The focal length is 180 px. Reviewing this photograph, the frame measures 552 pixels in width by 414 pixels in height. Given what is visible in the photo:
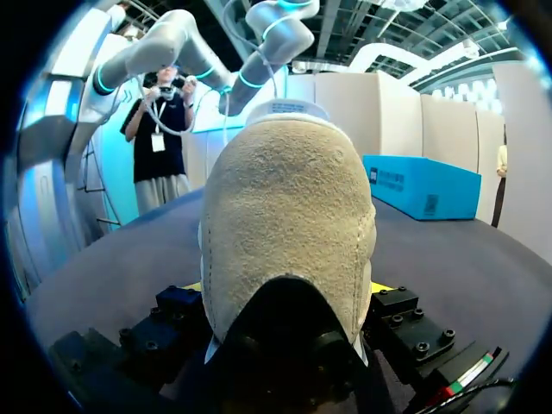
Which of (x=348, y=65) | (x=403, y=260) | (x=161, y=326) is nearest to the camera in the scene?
(x=161, y=326)

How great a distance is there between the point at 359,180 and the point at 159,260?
0.748 feet

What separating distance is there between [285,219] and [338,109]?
6.330ft

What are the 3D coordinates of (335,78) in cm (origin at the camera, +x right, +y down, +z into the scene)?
(50.9, -141.3, 149.7)

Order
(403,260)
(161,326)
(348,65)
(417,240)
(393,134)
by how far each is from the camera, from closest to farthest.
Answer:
(161,326)
(403,260)
(417,240)
(393,134)
(348,65)

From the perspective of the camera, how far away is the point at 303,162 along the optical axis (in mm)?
63

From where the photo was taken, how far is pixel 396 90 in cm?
132.1

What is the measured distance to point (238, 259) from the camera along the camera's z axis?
0.201ft

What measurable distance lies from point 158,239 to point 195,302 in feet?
0.73

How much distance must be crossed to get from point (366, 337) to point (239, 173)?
0.329ft

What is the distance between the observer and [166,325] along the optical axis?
0.171ft

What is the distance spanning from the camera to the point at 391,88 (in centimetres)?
130.1

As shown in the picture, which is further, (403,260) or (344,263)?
(403,260)

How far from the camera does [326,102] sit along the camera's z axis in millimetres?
1635

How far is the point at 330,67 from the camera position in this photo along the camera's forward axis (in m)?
3.98

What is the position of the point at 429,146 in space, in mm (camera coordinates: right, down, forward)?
(1662, -778, 1555)

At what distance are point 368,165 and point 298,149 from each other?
2.027 feet

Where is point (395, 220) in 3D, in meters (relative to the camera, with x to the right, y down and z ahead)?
(0.229, 0.017, 0.339)

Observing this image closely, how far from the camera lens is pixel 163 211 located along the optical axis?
1.185ft

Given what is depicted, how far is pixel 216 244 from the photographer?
0.213 feet

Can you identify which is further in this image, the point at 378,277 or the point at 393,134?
the point at 393,134

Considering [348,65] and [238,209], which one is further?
[348,65]

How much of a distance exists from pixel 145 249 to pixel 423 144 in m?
2.48
